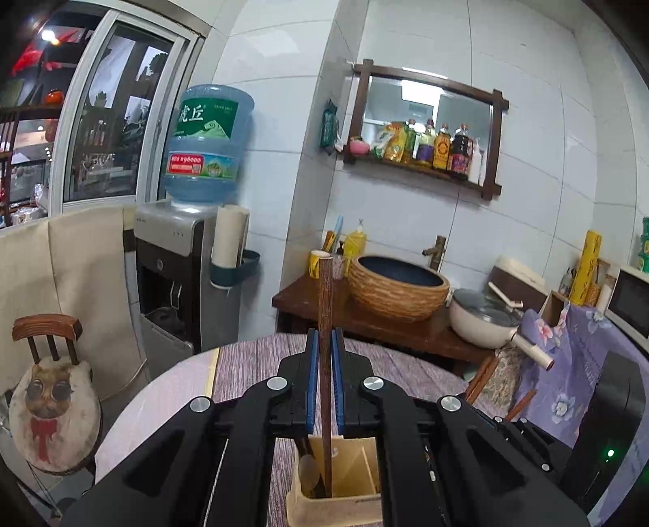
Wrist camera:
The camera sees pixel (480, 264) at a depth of 102 cm.
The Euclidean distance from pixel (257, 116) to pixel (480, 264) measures 114 cm.
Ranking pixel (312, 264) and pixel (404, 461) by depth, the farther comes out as pixel (312, 264).
